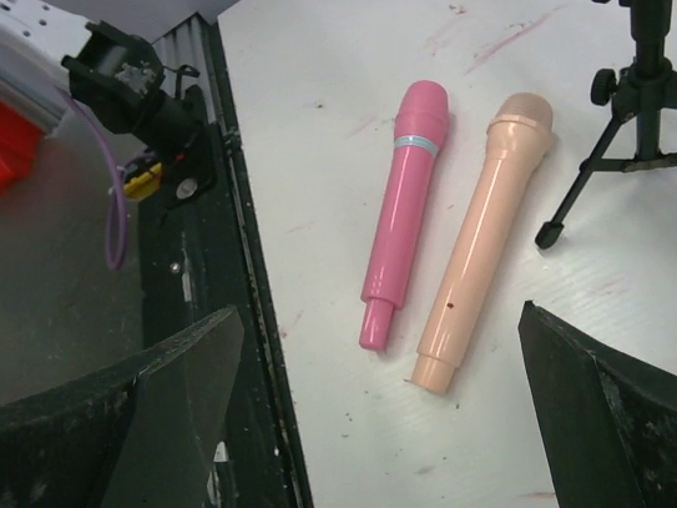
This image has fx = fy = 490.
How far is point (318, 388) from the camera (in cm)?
37.9
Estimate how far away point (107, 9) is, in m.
0.730
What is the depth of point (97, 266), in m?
0.566
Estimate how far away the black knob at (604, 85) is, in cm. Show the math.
Real size ≈ 2.2 cm
Opposite edges: (601, 106), (607, 69)
Apparent size = √((607 − 601)² + (106 − 69)²) = 37 px
Distance = focal length × real size ÷ apparent size = 490 × 2.2 ÷ 37 = 29.1 cm
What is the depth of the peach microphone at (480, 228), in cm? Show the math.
Real size ≈ 22.9 cm
Opposite edges: (417, 384), (536, 95)
Apparent size = √((536 − 417)² + (384 − 95)²) = 313 px
Distance = focal length × real size ÷ apparent size = 490 × 22.9 ÷ 313 = 35.8 cm
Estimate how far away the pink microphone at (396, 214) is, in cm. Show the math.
Real size ≈ 3.3 cm
Opposite edges: (381, 211), (421, 219)
Apparent size = √((421 − 381)² + (219 − 211)²) = 41 px
Distance = focal length × real size ÷ apparent size = 490 × 3.3 ÷ 41 = 39.4 cm
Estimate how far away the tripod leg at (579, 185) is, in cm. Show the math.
Real size ≈ 9.9 cm
Opposite edges: (540, 248), (620, 121)
Apparent size = √((620 − 540)² + (248 − 121)²) = 150 px
Distance = focal length × real size ÷ apparent size = 490 × 9.9 ÷ 150 = 32.3 cm
